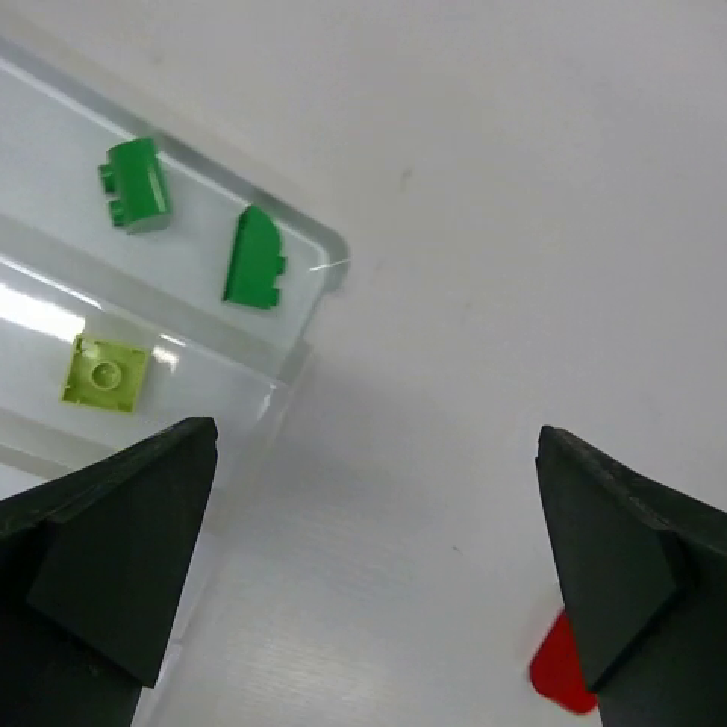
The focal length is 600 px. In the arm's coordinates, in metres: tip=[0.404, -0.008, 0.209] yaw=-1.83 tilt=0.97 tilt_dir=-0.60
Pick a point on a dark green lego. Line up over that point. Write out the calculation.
Dark green lego: at (132, 177)
Where the gripper would land: (234, 400)
Offset right in the picture ≈ -0.052 m
Offset up in the picture ≈ 0.098 m
Picture right, in the arm's axes = (cos(yaw), sin(yaw)) = (cos(-1.83), sin(-1.83)) = (-0.256, -0.967)
Picture up, in the arm's axes = (-sin(yaw), cos(yaw)) = (0.967, -0.256)
Move = offset right × picture right + offset up × picture up = -0.052 × (-0.256, -0.967) + 0.098 × (0.967, -0.256) = (0.108, 0.025) m
New position = tip + move = (0.404, -0.008) + (0.108, 0.025) = (0.512, 0.017) m
Distance to move = √(0.108² + 0.025²) = 0.111 m
Lined up before the move (within 0.02 m)? 0.111 ≥ 0.02, so no
